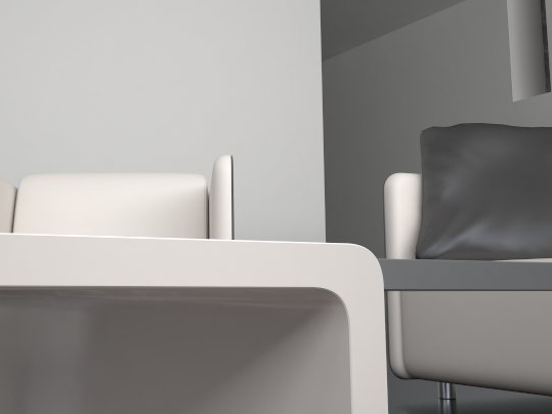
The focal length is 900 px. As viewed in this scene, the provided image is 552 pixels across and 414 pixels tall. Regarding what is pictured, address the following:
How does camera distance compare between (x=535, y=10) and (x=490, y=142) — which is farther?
(x=535, y=10)

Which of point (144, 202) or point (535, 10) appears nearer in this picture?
point (144, 202)

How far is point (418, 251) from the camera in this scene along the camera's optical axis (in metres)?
2.66

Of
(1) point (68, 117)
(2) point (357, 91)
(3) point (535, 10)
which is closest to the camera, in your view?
(1) point (68, 117)

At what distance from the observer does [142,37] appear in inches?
181

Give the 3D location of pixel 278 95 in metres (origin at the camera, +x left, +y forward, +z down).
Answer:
(-0.01, 4.98, -0.61)

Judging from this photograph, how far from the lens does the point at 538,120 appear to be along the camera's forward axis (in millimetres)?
5635

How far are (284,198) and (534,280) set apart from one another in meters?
4.42

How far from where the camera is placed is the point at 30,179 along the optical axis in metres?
2.95

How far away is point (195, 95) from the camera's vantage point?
4.73 metres

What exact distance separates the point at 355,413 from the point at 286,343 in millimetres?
46

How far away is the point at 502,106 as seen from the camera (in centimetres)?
590

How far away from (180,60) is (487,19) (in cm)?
235

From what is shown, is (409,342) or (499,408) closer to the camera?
(499,408)

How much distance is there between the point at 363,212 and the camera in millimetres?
7191

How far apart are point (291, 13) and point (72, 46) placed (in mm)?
1319

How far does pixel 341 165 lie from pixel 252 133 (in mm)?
2679

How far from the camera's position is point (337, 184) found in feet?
24.7

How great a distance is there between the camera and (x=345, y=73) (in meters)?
7.46

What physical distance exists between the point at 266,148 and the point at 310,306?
459cm

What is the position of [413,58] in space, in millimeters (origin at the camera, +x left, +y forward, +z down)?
(-1000, 6694, -1088)

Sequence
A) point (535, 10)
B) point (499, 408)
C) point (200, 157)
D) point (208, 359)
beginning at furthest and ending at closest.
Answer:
1. point (535, 10)
2. point (200, 157)
3. point (499, 408)
4. point (208, 359)

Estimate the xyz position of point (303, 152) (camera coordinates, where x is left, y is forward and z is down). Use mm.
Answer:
(-150, 5024, -305)
